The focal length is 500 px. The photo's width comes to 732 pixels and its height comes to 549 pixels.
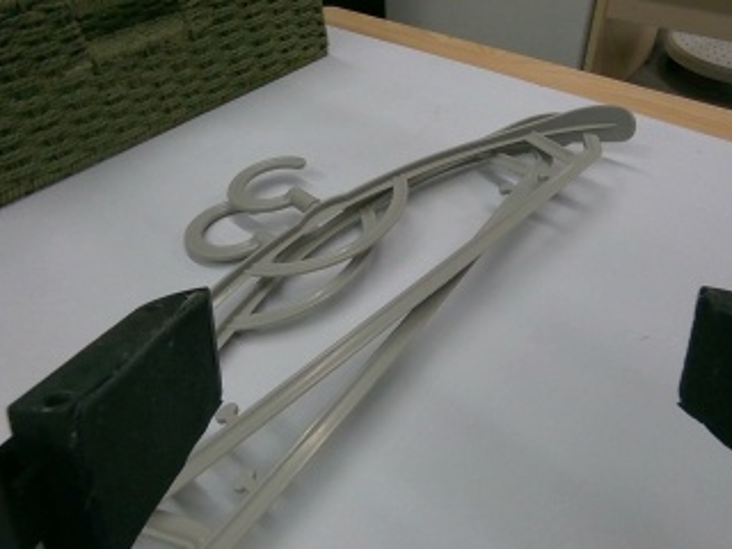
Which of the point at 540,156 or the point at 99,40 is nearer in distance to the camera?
the point at 540,156

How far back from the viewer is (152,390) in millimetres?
74

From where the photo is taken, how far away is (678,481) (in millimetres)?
194

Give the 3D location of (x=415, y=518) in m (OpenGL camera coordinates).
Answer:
(0.020, -0.098, -0.198)

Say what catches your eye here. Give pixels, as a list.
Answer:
- stacked hangers [449,268]

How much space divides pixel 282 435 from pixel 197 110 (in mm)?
337

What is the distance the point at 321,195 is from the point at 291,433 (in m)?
0.181

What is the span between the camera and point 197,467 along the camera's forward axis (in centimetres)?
21.4

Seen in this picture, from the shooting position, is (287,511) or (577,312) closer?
(287,511)

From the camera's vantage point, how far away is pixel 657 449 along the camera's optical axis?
204 mm

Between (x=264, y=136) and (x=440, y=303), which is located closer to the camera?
(x=440, y=303)

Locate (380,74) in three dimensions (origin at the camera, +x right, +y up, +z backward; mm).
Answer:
(15, 197, -489)

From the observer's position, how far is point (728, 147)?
35.0cm

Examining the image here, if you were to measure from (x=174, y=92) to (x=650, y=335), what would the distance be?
0.409 metres

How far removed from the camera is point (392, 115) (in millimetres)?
431

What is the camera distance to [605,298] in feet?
0.869

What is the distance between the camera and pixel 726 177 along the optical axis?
1.070 feet

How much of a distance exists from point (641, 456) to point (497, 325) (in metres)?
0.090
